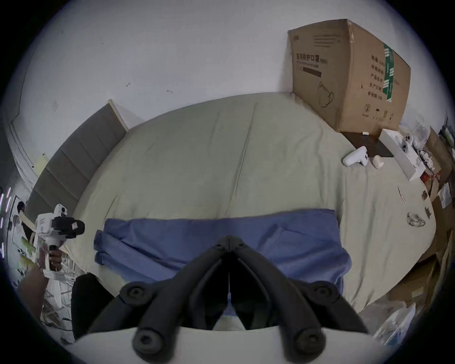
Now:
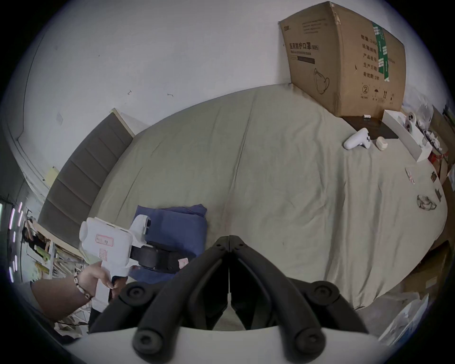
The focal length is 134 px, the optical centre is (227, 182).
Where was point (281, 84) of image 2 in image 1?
[282, 92]
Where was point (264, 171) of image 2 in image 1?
[266, 181]
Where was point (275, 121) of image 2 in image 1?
[277, 130]
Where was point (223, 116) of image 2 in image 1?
[224, 119]
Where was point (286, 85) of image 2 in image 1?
[288, 94]
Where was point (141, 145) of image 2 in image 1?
[135, 140]
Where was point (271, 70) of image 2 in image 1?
[274, 78]
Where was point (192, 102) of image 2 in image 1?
[192, 101]
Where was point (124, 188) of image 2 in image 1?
[115, 184]
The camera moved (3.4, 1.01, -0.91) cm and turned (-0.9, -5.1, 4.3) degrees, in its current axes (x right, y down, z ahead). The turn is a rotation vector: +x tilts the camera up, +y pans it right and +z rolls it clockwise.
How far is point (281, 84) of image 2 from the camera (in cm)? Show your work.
Same point in image 1: (282, 92)
Lens distortion: too large to triangulate
Estimated depth ~ 75.5 cm
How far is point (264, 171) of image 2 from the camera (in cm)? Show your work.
Same point in image 1: (266, 181)
Lens distortion: small
With the camera's turn undone = (266, 181) rotated by (0.9, 5.1, -4.3) degrees = (279, 175)
Shift in x = 279 - 264 = 15 px
Pixels from centre = 279 - 227 = 52 px
Depth = (focal length * move right - pixels from centre * move ahead) / shift = (134 * 3.4 - 52 * (-0.91)) / 15 = (455.6 - (-47.32)) / 15 = 502.92 / 15 = 33.5 cm
